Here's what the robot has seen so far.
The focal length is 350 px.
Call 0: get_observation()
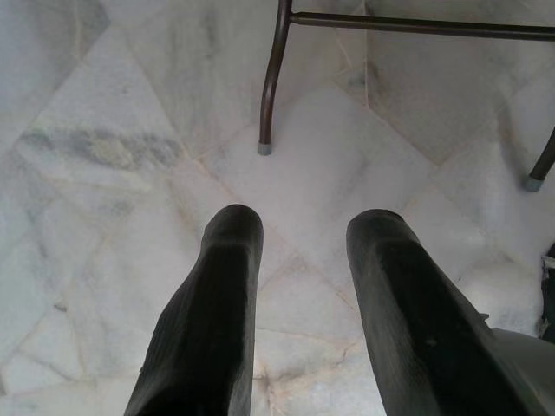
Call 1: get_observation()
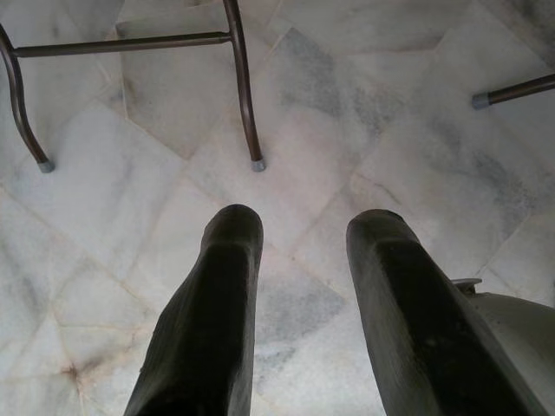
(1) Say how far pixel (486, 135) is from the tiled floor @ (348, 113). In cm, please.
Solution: 26.1 centimeters
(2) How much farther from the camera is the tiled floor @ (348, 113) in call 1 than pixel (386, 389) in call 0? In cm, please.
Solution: 61.7 centimeters
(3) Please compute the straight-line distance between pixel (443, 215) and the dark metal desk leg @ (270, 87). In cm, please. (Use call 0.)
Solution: 37.8 centimeters
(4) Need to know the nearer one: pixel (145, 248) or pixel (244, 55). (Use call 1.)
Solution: pixel (244, 55)
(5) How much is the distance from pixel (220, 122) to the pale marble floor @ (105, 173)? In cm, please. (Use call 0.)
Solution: 27.5 centimeters
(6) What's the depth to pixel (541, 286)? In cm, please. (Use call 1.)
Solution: 63.7 centimeters
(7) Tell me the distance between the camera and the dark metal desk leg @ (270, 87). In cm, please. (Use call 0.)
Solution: 59.2 centimeters
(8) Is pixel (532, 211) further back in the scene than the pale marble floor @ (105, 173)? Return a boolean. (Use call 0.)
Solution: false
